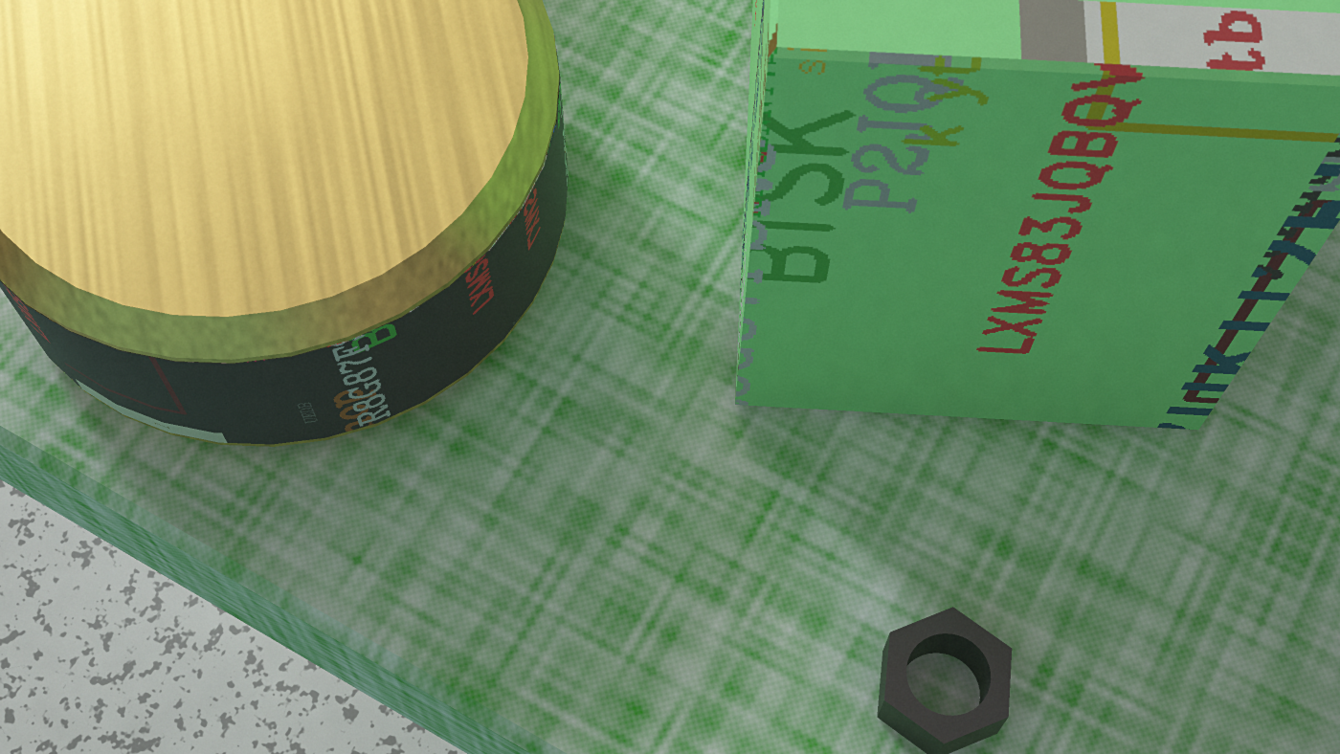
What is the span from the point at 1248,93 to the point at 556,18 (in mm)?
134

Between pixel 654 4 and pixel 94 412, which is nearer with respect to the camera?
pixel 94 412

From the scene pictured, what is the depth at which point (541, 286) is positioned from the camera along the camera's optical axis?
25.5 centimetres

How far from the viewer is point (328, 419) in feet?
0.783

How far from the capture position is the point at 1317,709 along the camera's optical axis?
0.761 feet

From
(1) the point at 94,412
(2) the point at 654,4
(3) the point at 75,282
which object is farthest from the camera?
(2) the point at 654,4

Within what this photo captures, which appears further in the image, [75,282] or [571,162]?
[571,162]

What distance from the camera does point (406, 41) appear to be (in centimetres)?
23.7

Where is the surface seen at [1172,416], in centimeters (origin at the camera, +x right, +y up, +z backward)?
(7.2, -0.6, -24.6)

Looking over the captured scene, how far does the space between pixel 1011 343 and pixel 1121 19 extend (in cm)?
6.0

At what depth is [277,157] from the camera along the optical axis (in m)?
0.228

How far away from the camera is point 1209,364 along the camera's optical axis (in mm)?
231

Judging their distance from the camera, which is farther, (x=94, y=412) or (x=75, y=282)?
(x=94, y=412)

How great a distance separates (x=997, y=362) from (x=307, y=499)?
0.321ft

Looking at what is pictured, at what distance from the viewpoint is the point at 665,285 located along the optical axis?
0.260 m

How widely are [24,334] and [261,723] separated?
0.912m

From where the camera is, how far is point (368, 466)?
0.809 ft

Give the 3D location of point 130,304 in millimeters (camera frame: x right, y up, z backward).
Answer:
(-68, 9, -218)

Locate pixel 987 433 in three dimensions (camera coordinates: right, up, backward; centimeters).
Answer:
(4.6, -0.8, -25.0)

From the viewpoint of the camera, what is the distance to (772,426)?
25.0 centimetres

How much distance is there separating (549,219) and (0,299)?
0.277 feet

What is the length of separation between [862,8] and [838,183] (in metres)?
0.024

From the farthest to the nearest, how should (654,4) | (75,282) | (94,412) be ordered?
(654,4)
(94,412)
(75,282)
